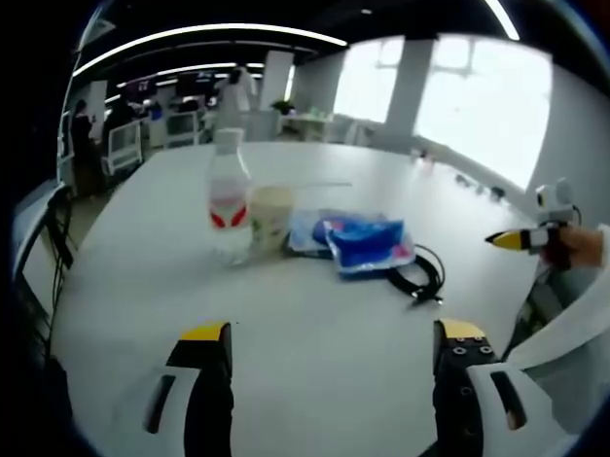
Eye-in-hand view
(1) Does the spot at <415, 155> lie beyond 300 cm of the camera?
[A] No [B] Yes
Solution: [A]
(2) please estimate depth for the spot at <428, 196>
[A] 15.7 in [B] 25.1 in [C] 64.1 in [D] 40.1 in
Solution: [B]
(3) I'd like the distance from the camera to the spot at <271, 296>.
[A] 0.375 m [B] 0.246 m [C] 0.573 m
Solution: [B]
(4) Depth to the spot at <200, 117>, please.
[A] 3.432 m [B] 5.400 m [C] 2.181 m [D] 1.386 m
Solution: [C]
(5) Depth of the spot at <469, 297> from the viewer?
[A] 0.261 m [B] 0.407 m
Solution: [A]
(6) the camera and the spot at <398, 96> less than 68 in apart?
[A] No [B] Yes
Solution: [A]
